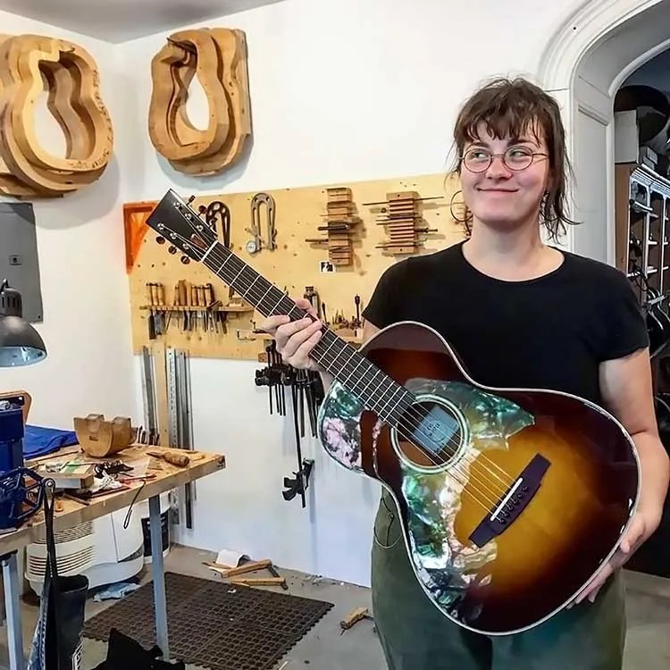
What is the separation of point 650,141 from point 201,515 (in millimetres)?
3096

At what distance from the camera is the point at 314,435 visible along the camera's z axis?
3104mm

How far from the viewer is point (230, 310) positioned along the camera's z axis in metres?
3.19

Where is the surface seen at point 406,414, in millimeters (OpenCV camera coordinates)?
(125, 141, 1289)

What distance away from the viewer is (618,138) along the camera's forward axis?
3.35 m

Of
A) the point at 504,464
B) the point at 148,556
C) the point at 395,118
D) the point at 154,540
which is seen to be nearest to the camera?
the point at 504,464

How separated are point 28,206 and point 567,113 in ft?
7.02

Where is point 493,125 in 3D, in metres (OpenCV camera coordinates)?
(0.26, -0.34, 1.20)

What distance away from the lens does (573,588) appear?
1159 mm

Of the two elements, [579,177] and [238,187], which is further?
[238,187]

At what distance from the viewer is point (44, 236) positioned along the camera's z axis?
3100mm

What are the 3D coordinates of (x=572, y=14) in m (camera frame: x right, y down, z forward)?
(0.78, -1.06, 2.43)

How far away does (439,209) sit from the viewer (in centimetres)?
271

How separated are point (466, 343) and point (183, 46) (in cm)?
237

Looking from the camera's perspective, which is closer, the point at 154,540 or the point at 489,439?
the point at 489,439

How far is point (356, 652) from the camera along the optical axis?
2580 millimetres

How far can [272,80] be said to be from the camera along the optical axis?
3008mm

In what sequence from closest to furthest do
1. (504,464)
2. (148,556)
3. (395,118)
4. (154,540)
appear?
1. (504,464)
2. (154,540)
3. (395,118)
4. (148,556)

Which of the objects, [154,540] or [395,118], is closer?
[154,540]

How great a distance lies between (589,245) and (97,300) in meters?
2.14

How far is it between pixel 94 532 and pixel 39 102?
5.85ft

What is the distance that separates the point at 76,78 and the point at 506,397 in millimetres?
2531

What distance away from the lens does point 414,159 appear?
2.76 m
